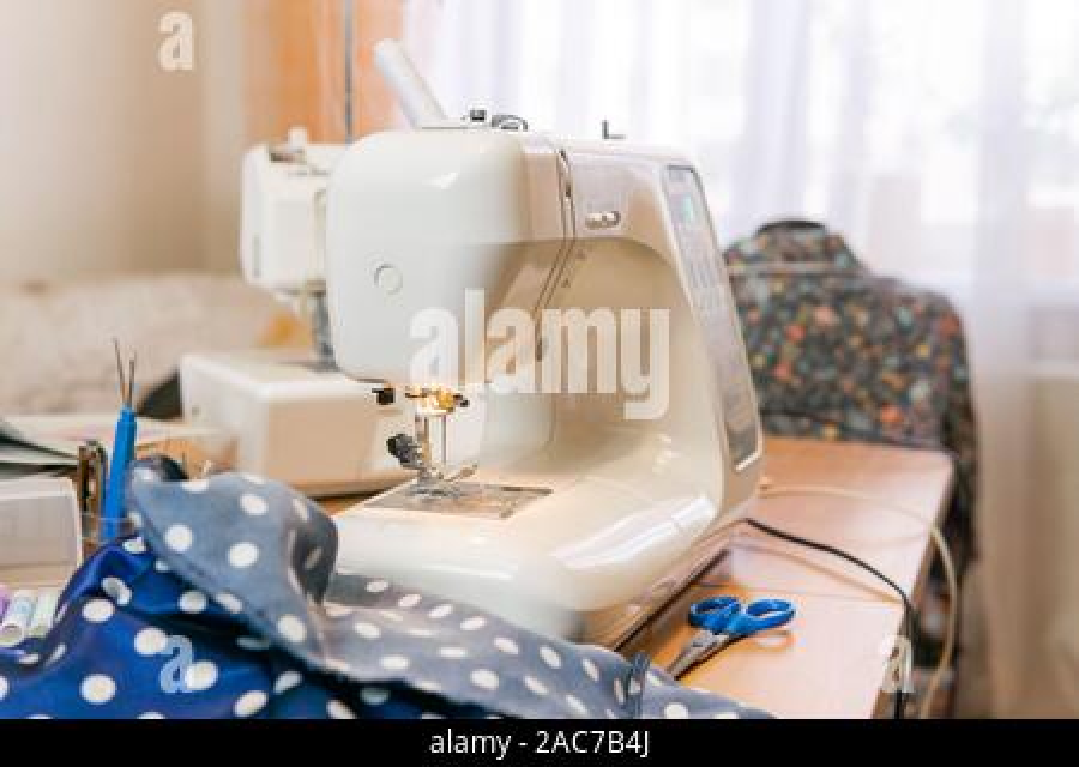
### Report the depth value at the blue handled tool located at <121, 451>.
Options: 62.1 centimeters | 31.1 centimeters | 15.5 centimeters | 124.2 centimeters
124.2 centimeters

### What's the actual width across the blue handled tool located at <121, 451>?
1.2 centimeters

